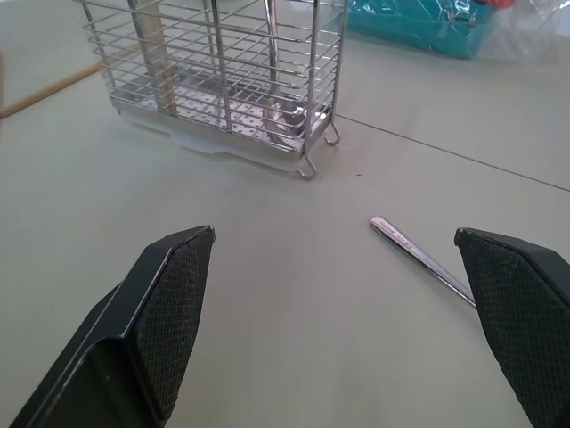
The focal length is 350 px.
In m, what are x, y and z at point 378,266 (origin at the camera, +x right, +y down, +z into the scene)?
(0.063, 0.034, 0.228)

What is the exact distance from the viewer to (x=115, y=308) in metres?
0.061

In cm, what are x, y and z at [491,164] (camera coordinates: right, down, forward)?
(18.7, -4.4, 31.3)

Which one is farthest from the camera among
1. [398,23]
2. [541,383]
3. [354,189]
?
[398,23]

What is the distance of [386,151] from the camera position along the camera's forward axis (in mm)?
327

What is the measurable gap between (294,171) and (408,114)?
6.24 inches

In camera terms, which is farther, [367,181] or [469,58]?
[469,58]

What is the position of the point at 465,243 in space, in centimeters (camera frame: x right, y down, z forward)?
(5.2, 0.9, 9.9)

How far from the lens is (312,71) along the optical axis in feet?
0.797

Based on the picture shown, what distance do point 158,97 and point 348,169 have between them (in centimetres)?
18.0

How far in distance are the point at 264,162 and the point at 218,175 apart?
40 millimetres

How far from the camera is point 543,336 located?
66 mm

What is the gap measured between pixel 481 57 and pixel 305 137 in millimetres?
352

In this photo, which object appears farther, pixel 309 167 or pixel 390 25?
pixel 390 25

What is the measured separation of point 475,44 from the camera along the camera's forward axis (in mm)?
455

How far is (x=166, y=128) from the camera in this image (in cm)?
33.3

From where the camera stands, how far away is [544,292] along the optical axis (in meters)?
0.066

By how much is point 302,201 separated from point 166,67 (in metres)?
0.165

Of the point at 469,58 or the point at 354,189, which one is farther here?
the point at 469,58

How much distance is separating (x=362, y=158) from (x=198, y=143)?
0.151 metres

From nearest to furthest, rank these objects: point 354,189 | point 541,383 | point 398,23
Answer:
point 541,383 → point 354,189 → point 398,23

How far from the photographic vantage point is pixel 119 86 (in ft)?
1.120

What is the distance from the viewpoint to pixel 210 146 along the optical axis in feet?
1.047
